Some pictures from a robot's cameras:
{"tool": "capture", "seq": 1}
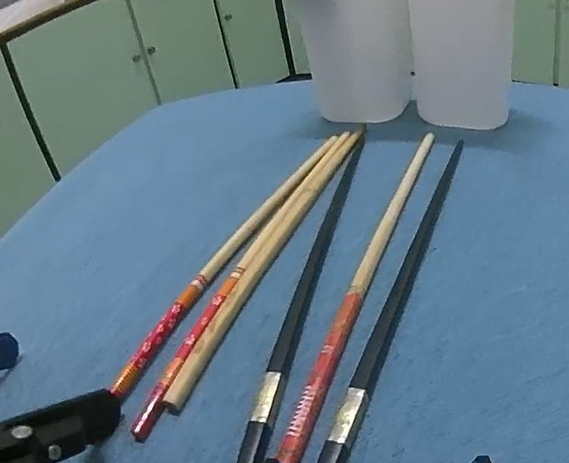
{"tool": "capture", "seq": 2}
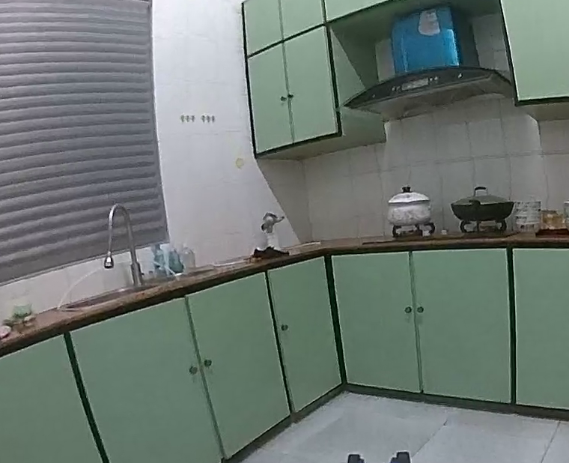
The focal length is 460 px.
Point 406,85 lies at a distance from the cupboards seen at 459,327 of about 117 cm.
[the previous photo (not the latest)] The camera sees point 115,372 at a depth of 18 cm.
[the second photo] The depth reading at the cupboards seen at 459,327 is 192 cm.
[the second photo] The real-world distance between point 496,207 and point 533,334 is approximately 63 cm.
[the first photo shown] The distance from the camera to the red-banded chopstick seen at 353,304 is 18 cm.
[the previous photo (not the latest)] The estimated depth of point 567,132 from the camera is 28 cm.
